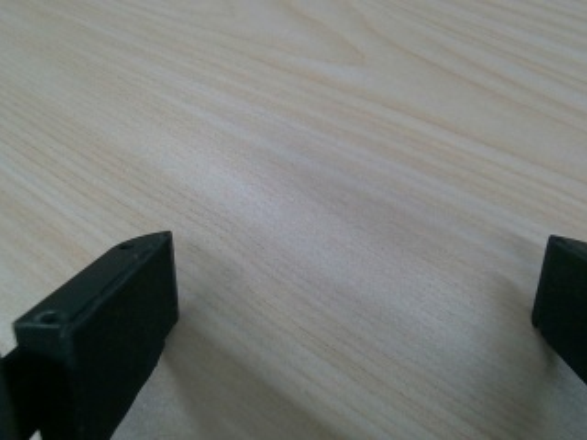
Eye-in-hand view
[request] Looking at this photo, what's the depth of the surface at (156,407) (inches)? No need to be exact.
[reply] 4 inches.
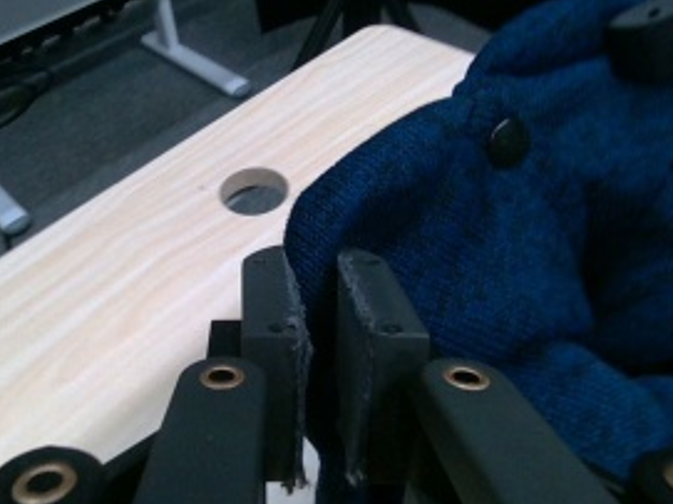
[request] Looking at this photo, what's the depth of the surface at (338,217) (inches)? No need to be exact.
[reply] 4 inches.
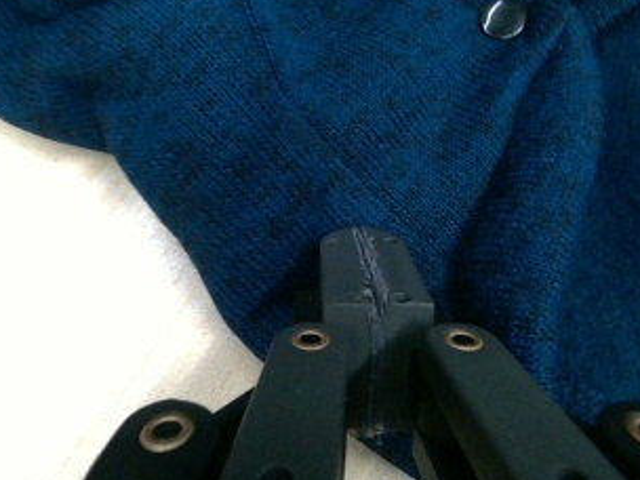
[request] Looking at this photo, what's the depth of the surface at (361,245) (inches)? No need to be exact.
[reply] 4 inches.
